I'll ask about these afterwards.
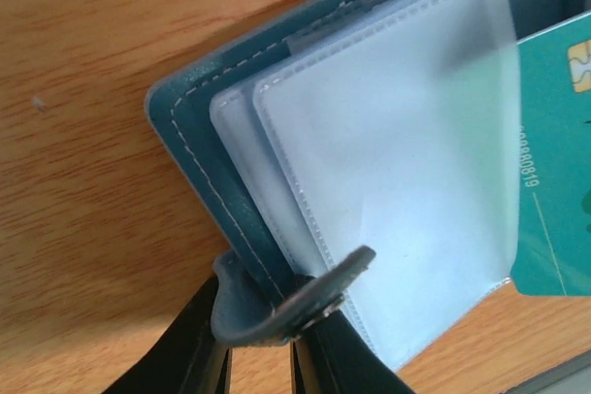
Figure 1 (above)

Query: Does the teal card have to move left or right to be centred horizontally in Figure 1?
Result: left
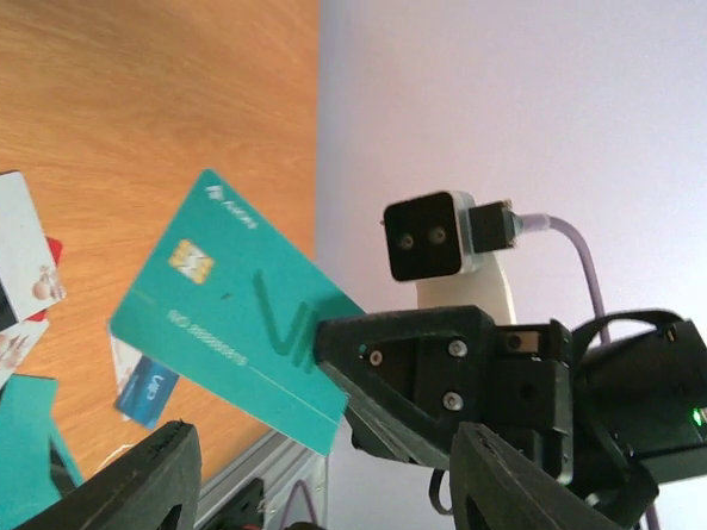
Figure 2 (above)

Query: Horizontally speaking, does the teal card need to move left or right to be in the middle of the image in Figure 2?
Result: right
